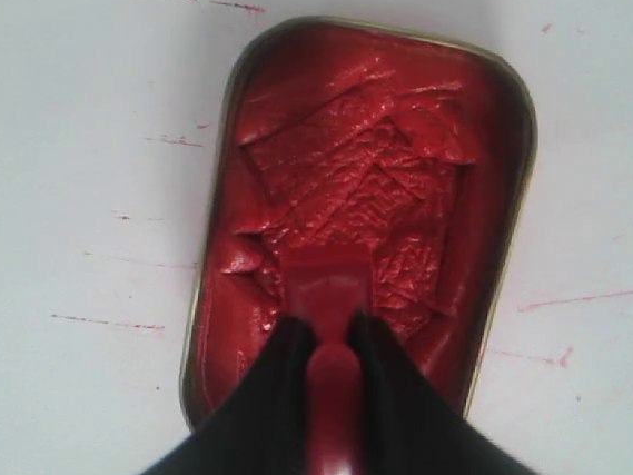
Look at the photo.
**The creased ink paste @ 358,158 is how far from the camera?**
6 inches

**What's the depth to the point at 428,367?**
7 inches

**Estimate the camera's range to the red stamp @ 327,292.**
5 inches

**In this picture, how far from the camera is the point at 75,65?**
7 inches

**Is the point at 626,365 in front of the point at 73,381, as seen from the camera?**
yes

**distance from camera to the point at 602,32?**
6 inches

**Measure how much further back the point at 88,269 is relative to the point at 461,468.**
5 inches

